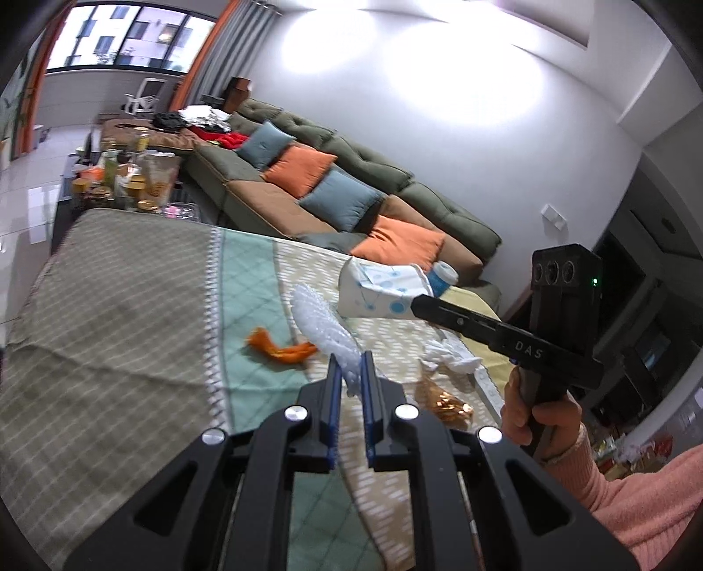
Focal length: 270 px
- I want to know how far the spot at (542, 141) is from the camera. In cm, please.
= 126.0
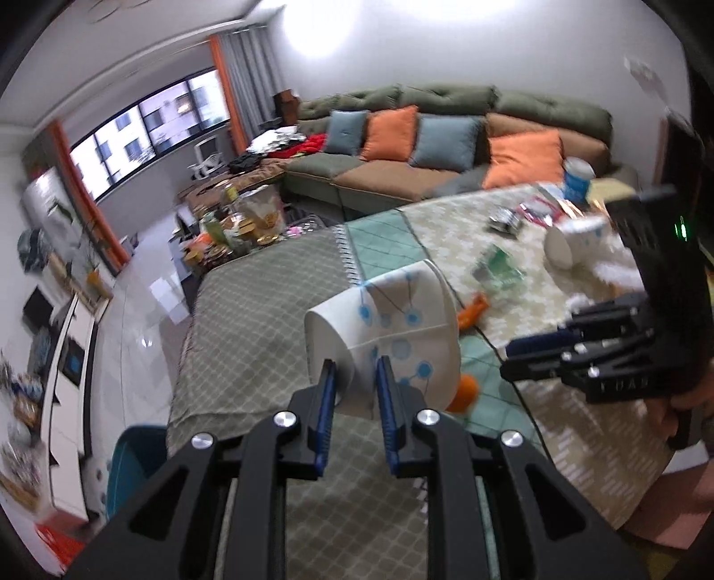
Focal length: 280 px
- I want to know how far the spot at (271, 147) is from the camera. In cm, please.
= 235.1
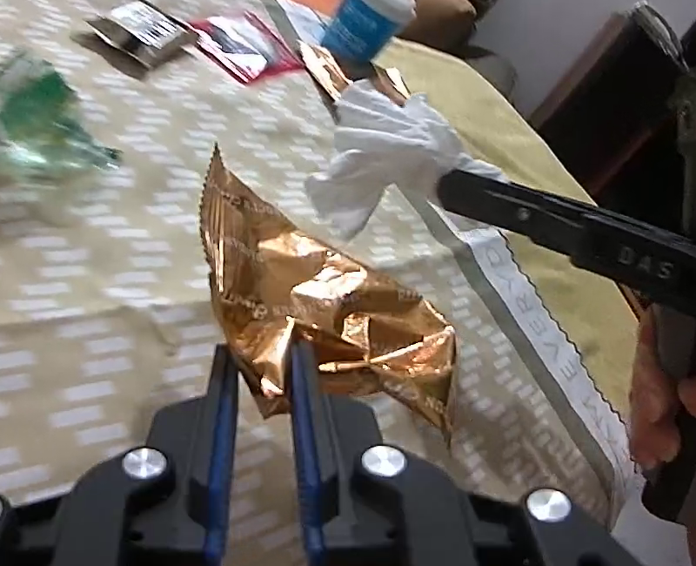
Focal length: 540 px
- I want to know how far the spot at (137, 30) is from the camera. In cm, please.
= 24.2
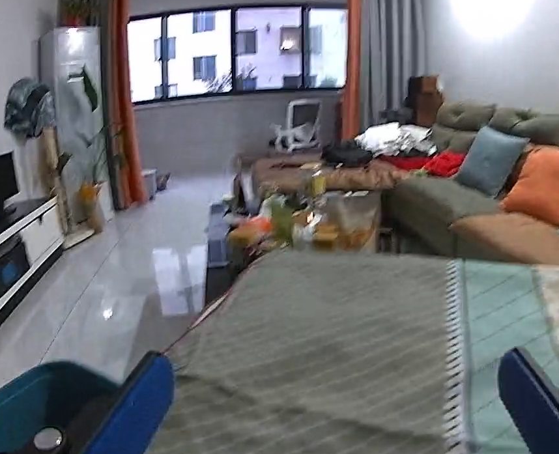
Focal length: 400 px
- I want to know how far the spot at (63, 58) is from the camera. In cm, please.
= 272.3
